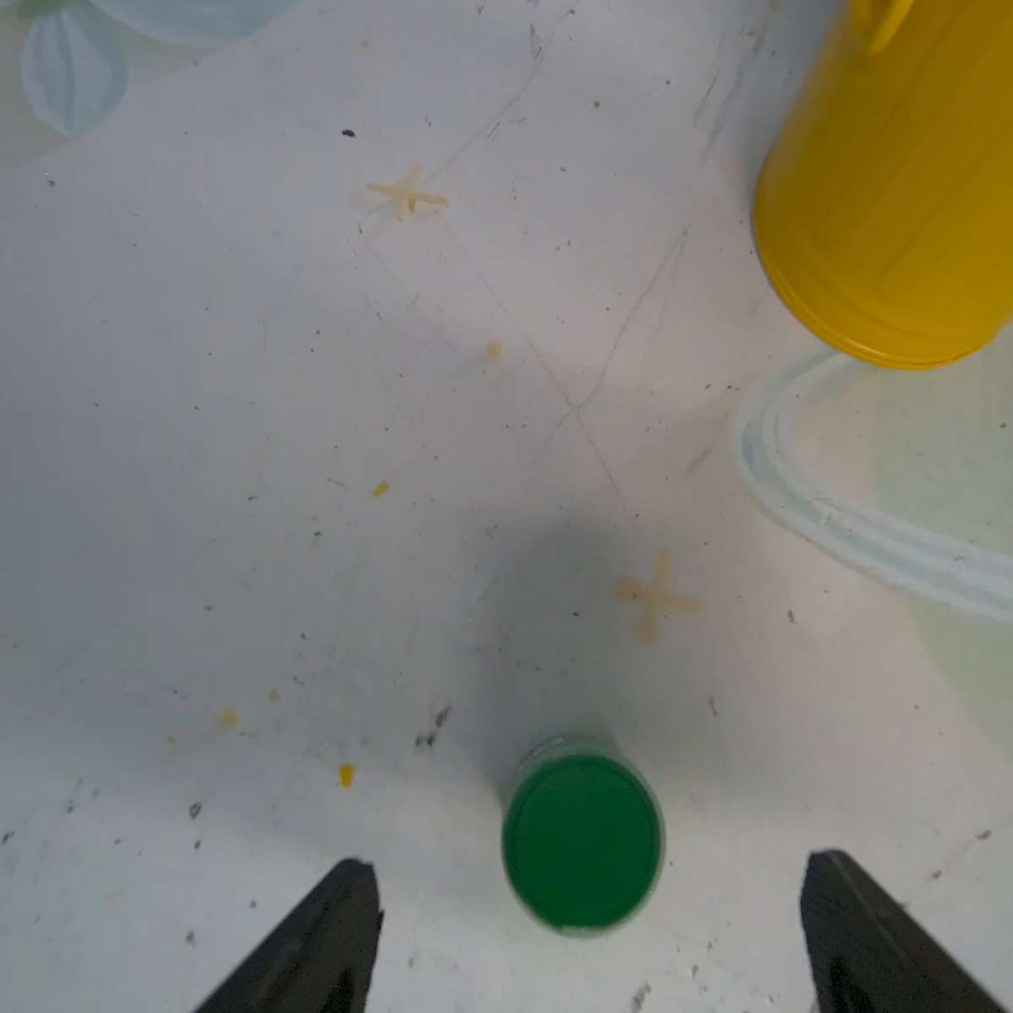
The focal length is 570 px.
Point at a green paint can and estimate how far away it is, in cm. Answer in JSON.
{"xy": [585, 816], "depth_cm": 11.5}
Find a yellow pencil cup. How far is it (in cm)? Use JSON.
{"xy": [998, 125], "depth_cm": 10.5}
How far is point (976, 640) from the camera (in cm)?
16.6
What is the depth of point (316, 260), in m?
0.166
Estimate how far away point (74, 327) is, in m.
0.155
